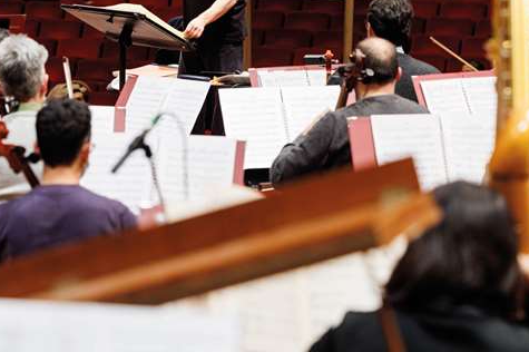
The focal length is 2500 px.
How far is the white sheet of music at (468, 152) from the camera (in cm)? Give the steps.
Edge pixels: (468, 115), (468, 180)
True size ~ 19.8 cm
Size in pixels = 180 - 115 = 65 px
Depth = focal length * true size / size in pixels = 2500 * 19.8 / 65 = 761.5 cm
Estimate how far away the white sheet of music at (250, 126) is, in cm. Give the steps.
Edge pixels: (253, 87), (253, 169)
True size ~ 29.3 cm
Size in pixels = 169 - 87 = 82 px
Depth = focal length * true size / size in pixels = 2500 * 29.3 / 82 = 893.3 cm
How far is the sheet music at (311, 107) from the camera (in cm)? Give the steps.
Edge pixels: (280, 93), (339, 93)
True size ~ 21.8 cm
Size in pixels = 339 - 280 = 59 px
Depth = focal length * true size / size in pixels = 2500 * 21.8 / 59 = 923.7 cm
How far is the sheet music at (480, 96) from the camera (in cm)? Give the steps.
Edge pixels: (480, 75), (480, 116)
True size ~ 15.0 cm
Size in pixels = 116 - 75 = 41 px
Depth = focal length * true size / size in pixels = 2500 * 15.0 / 41 = 914.6 cm
